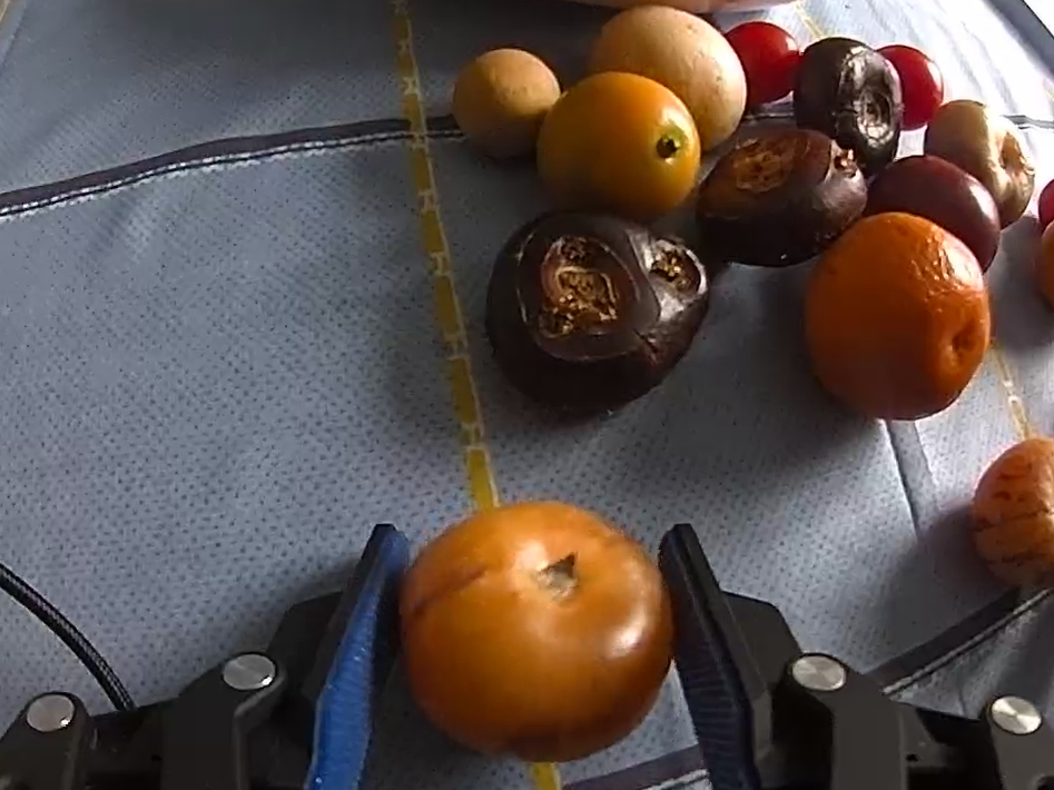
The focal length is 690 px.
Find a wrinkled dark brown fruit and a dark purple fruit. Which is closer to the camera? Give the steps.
Wrinkled dark brown fruit: at (593, 302), depth ~ 13.3 cm
Dark purple fruit: at (847, 90), depth ~ 16.8 cm
Comparison: 13.3 < 16.8
Answer: wrinkled dark brown fruit
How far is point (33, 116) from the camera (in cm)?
15.7
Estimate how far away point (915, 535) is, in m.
0.144
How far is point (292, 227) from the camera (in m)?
0.153
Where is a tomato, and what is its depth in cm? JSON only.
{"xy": [766, 50], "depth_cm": 17.9}
